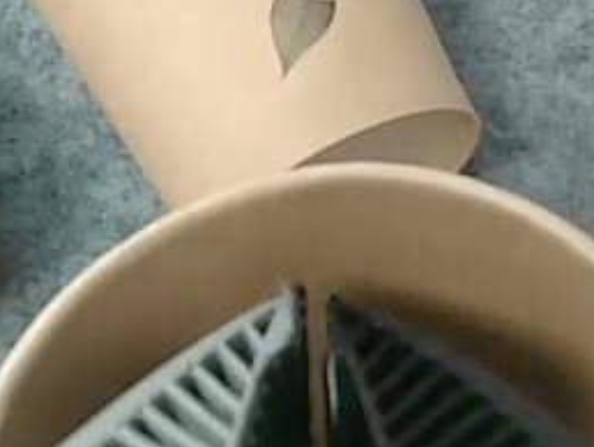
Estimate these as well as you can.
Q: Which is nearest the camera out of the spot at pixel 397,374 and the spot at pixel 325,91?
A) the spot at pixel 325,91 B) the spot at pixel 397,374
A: B
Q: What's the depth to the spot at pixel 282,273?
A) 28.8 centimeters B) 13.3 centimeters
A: B
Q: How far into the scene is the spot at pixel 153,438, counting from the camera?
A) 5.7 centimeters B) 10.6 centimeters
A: B
